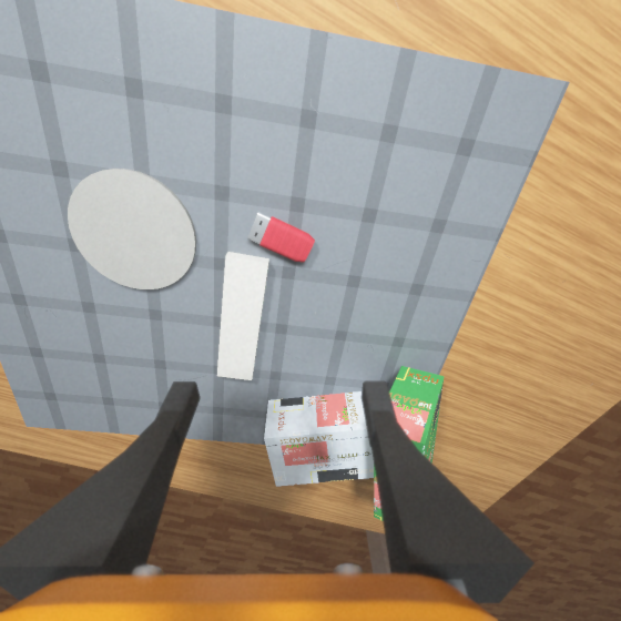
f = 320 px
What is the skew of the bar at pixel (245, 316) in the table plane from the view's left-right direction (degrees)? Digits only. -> 79
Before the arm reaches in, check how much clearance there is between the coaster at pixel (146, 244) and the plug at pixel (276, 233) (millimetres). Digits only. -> 38
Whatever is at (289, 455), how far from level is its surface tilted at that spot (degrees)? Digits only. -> 0
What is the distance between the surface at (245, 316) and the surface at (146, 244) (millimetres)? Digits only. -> 87
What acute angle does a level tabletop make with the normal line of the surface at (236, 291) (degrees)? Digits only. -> 90
